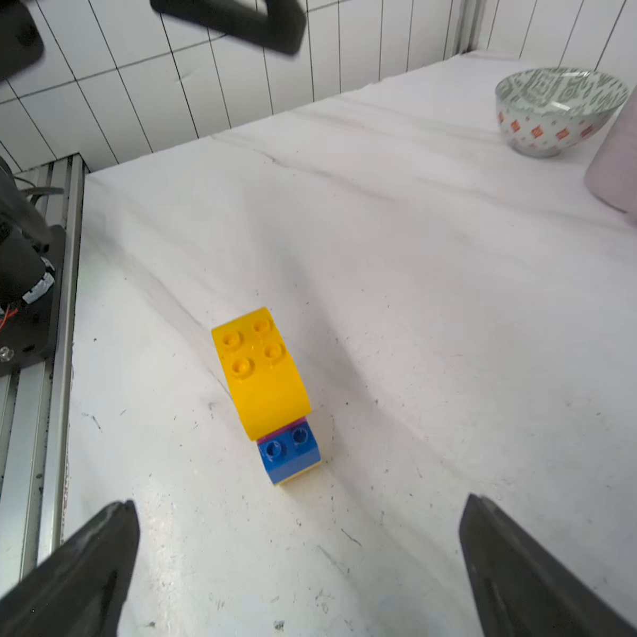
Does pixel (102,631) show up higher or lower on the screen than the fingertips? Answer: lower
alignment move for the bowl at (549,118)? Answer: 243 mm to the right, 96 mm up
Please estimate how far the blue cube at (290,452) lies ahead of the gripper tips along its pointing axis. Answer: ~84 mm
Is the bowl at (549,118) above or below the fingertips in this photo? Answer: above
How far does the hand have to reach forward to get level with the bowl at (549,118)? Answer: ~330 mm
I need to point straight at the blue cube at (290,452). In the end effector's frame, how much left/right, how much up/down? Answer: 4 mm to the left, 63 mm down
